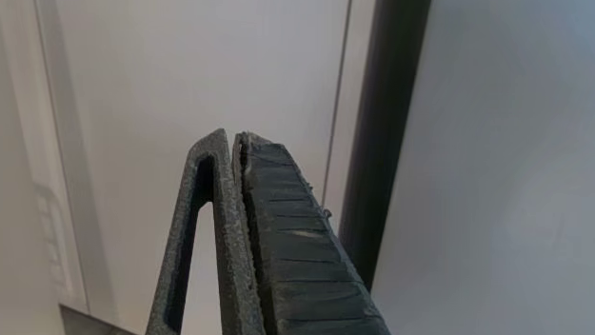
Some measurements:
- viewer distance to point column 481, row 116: 16 inches
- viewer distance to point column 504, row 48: 15 inches
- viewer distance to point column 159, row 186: 25 inches
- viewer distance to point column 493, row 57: 16 inches
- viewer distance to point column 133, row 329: 32 inches
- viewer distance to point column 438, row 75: 16 inches
